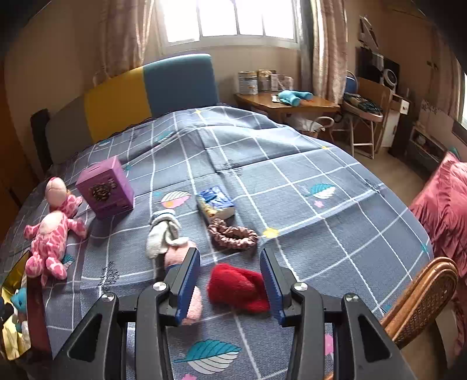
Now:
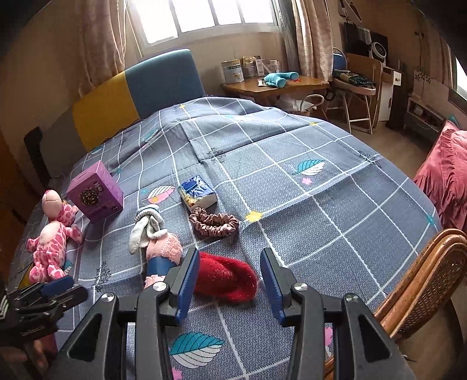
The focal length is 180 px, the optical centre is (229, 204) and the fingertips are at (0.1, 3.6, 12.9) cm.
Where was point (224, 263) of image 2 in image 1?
[244, 275]
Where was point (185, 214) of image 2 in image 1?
[202, 223]
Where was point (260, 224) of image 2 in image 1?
[277, 241]
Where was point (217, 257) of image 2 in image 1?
[236, 269]
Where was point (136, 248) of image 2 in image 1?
[156, 254]
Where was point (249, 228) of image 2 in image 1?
[267, 244]
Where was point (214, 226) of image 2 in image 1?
[233, 238]
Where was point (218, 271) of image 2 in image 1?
[238, 283]
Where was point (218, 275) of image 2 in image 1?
[238, 286]
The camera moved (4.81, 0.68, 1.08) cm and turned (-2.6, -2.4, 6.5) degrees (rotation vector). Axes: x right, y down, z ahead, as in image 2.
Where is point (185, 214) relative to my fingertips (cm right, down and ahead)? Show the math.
Same point in image 1: (202, 223)
Lens distortion: small
With the camera's turn undone = (202, 223) rotated by (2.6, 2.4, -6.5) degrees = (212, 217)
Disparity in x = 212 − 185 = 27 px
Pixels from centre = 212 − 229 = -17 px
Depth = (focal length × move right − pixels from centre × move ahead) / disparity = (180 × 4.81 − (-17) × 1.08) / 27 = (865.8 − (-18.36)) / 27 = 884.16 / 27 = 32.7 cm
Right of the camera = (x − centre x) × depth / focal length = (185 − 229) × 32.7 / 180 = -8.0 cm
Down from the camera = (y − centre y) × depth / focal length = (214 − 204) × 32.7 / 180 = 1.8 cm
Offset = (right, down, depth) − fingertips = (-8.0, 1.8, 32.7) − (0.1, 3.6, 12.9) = (-8.1, -1.8, 19.8) cm
Is that point where the fingertips would close? no
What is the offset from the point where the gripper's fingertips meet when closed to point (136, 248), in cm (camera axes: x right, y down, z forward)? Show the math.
Same point in image 1: (156, 254)
Lens distortion: too large to triangulate
Depth by eye ≈ 22.8 cm
Right of the camera ≈ -13.4 cm
Down from the camera ≈ 6.3 cm
Offset = (right, down, depth) − fingertips = (-13.4, 6.3, 22.8) − (0.1, 3.6, 12.9) = (-13.5, 2.7, 9.9) cm
Is that point where the fingertips would close? no
